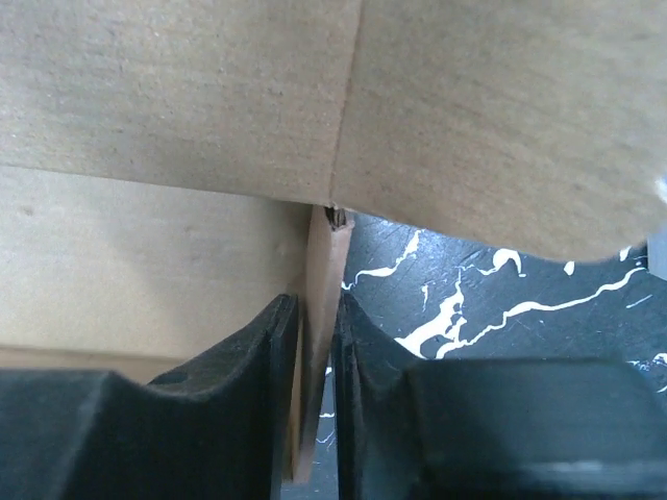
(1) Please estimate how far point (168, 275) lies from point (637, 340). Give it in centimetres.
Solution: That's roughly 20.2 cm.
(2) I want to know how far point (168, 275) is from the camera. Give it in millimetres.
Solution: It's about 158 mm away.
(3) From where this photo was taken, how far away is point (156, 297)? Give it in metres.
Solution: Point (156, 297) sits about 0.161 m away.
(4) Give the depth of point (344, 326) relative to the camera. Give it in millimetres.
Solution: The depth is 102 mm.
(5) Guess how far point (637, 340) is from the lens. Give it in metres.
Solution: Point (637, 340) sits about 0.180 m away.
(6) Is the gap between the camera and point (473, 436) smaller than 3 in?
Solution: Yes
